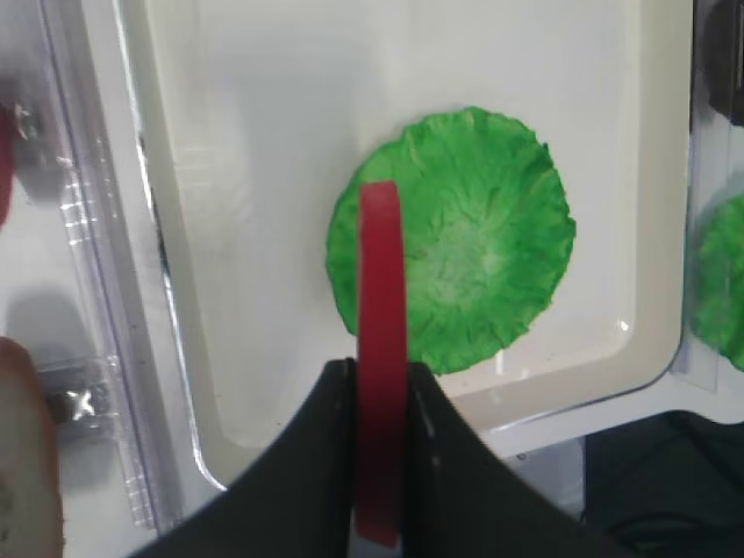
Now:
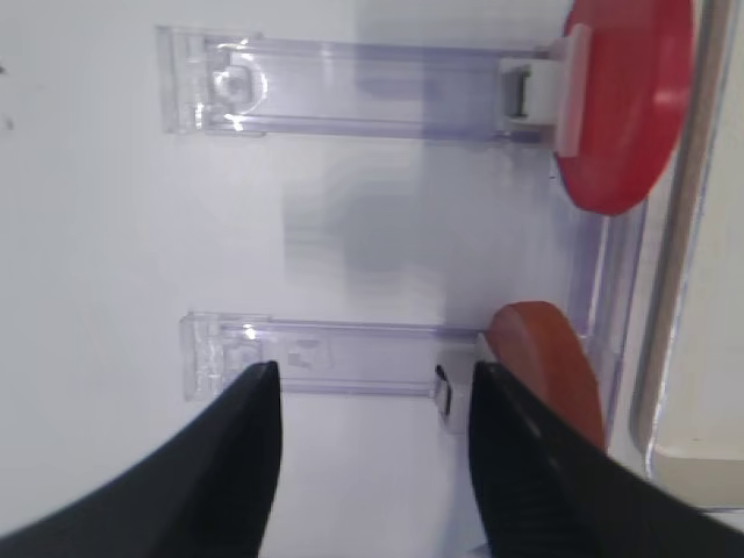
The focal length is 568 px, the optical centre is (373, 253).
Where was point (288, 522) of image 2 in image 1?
out of view
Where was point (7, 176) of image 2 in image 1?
out of view
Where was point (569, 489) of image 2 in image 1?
on the gripper
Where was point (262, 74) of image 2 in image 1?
out of view
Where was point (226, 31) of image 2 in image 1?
out of view
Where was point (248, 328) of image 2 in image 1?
out of view
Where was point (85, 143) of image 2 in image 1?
out of view
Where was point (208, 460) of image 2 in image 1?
on the gripper
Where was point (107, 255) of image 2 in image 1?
out of view
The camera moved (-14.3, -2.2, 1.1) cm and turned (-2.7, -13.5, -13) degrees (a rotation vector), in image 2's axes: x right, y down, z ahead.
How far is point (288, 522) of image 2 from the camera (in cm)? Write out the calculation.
Same point in image 1: out of view, so can't triangulate
Depth ≈ 27.6 cm
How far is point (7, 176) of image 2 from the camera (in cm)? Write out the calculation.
Same point in image 1: out of view, so can't triangulate
Depth ≈ 22.6 cm
